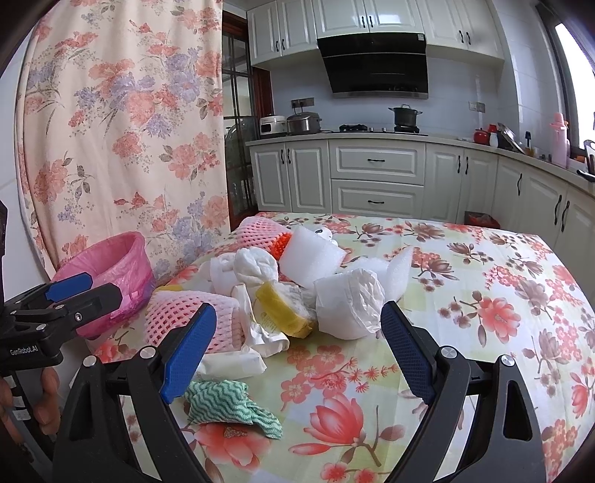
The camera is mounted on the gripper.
- Is the gripper opening of 5 cm wide enough to fit around the white plastic bag at (350, 301)?
[A] Yes
[B] No
- B
- With the white plastic bag at (350, 301) as the reference, is the green cloth at (224, 401) down or up on screen?
[A] up
[B] down
- B
- When the green cloth at (224, 401) is moved over to the white plastic bag at (350, 301), does it end up farther from the camera or closer to it?
[A] closer
[B] farther
- B
